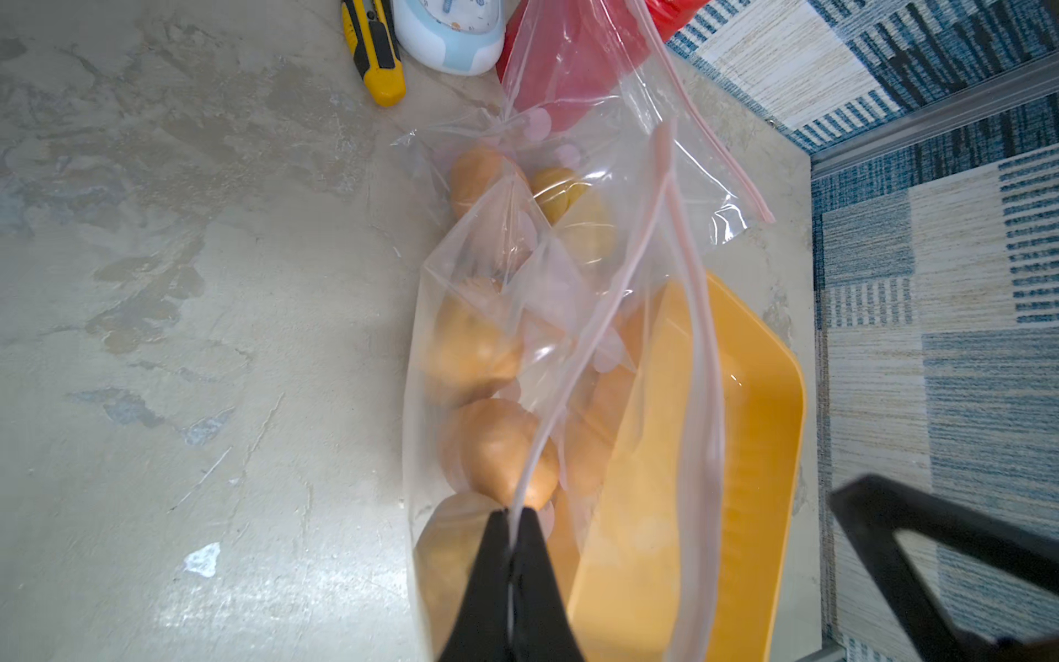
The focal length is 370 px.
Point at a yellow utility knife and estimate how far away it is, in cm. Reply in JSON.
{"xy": [388, 72], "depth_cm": 28.1}
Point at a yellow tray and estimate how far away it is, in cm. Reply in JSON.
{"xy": [759, 364], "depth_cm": 43.5}
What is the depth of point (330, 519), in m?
0.25
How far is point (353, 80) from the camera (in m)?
0.28
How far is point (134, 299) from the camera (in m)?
0.21
